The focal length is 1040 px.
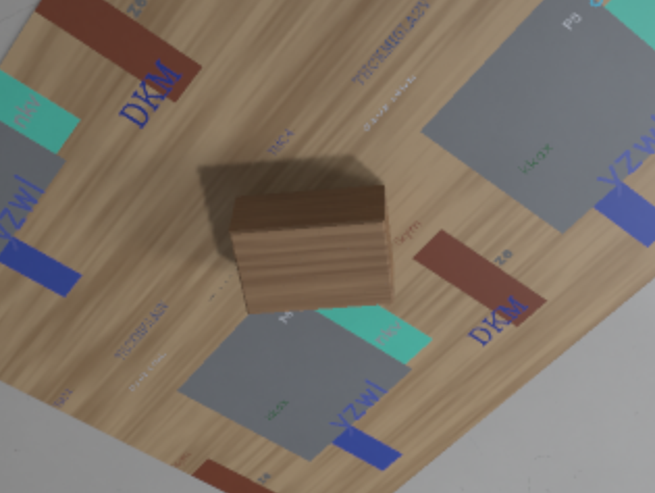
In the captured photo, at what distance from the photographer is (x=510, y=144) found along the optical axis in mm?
415

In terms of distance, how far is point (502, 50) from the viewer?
1.284 ft

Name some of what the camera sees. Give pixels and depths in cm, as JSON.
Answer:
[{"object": "block", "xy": [312, 250], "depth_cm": 41.7}]

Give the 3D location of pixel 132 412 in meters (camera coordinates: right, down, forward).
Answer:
(-0.096, 0.082, 0.513)

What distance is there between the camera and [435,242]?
0.445 m

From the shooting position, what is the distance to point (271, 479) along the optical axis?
53.8 centimetres

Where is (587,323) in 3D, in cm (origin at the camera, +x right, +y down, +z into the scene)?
(11.8, 3.5, 46.7)

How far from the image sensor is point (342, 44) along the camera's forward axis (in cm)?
39.4

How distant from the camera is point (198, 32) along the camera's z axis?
0.394 meters

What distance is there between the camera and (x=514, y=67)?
395 mm

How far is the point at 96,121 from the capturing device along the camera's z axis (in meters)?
0.418
